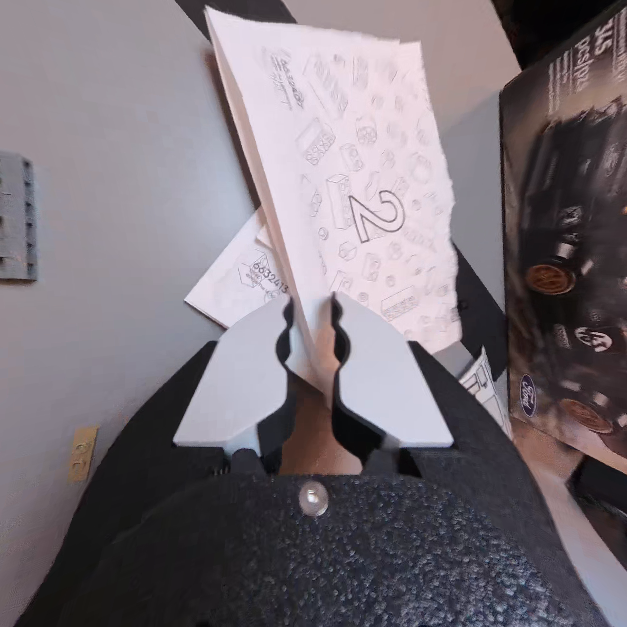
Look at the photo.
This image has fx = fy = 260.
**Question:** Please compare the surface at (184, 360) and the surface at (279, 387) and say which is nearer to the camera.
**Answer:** surface at (279, 387)

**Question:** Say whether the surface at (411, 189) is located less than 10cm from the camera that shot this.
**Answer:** No

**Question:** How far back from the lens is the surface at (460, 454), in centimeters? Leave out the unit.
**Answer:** 6.0

